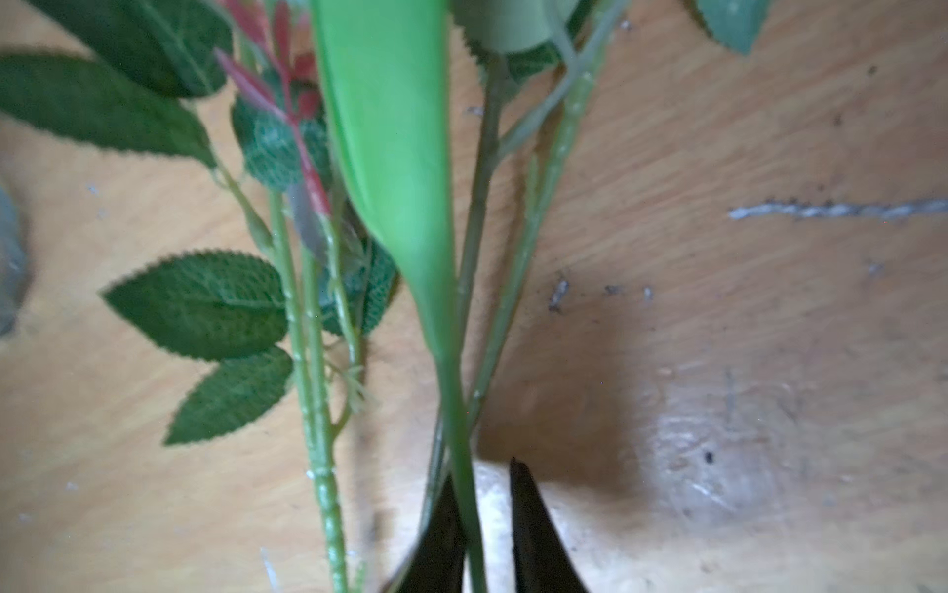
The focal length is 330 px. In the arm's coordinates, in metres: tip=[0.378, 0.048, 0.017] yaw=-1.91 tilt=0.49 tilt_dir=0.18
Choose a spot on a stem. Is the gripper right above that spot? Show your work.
Stem: pixel (314, 400)
Going straight down, the gripper lands at: (488, 468)
Error right in the image ≈ -0.049 m
Error up in the image ≈ 0.021 m
Image right, in the arm's axes = (cos(yaw), sin(yaw)) = (cos(-1.91), sin(-1.91)) = (-0.333, -0.943)
Image up, in the arm's axes = (-sin(yaw), cos(yaw)) = (0.943, -0.333)
Move = error right × image right + error up × image up = -0.049 × (-0.333, -0.943) + 0.021 × (0.943, -0.333) = (0.036, 0.039) m
Goal = tip + move = (0.378, 0.048) + (0.036, 0.039) = (0.414, 0.087) m
Length of the move = √(0.036² + 0.039²) = 0.053 m
Lined up (within 0.02 m)? 0.053 ≥ 0.02, so no
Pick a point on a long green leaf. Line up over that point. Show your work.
Long green leaf: pixel (139, 122)
Going straight down, the gripper lands at: (488, 468)
Error right in the image ≈ -0.069 m
Error up in the image ≈ 0.086 m
Image right, in the arm's axes = (cos(yaw), sin(yaw)) = (cos(-1.91), sin(-1.91)) = (-0.333, -0.943)
Image up, in the arm's axes = (-sin(yaw), cos(yaw)) = (0.943, -0.333)
Move = error right × image right + error up × image up = -0.069 × (-0.333, -0.943) + 0.086 × (0.943, -0.333) = (0.104, 0.036) m
Goal = tip + move = (0.378, 0.048) + (0.104, 0.036) = (0.482, 0.084) m
Length of the move = √(0.104² + 0.036²) = 0.110 m
Lined up to begin with (within 0.02 m)? 0.110 ≥ 0.02, so no
